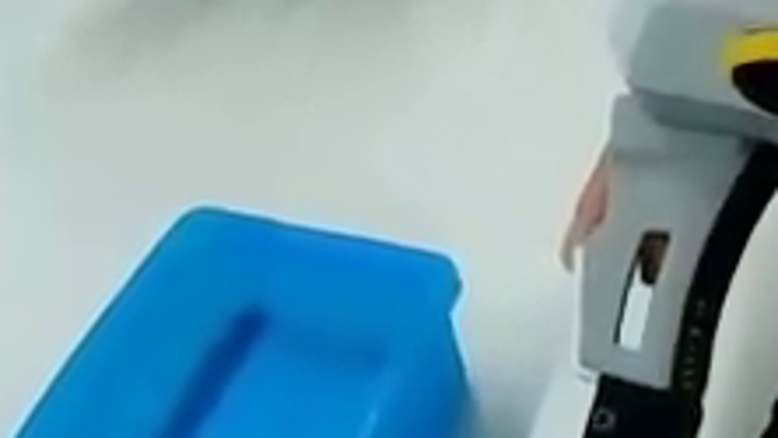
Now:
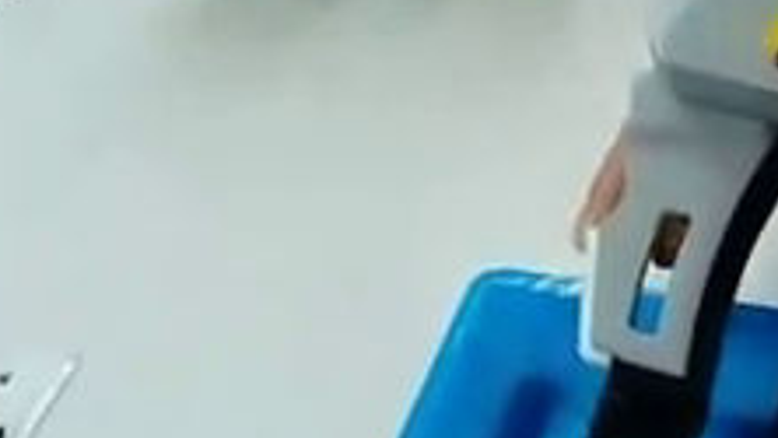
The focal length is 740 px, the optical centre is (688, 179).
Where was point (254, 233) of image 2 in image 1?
[92, 197]
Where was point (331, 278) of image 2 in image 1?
[134, 233]
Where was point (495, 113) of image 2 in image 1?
[301, 100]
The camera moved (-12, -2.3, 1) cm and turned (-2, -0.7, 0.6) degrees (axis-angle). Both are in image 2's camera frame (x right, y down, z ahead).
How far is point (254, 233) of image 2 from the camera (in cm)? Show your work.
Match in image 1: (92, 197)
Lens distortion: too large to triangulate
Estimated depth ≈ 30.5 cm
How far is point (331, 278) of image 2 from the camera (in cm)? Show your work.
Match in image 1: (134, 233)
Lens distortion: too large to triangulate
Estimated depth ≈ 28.7 cm
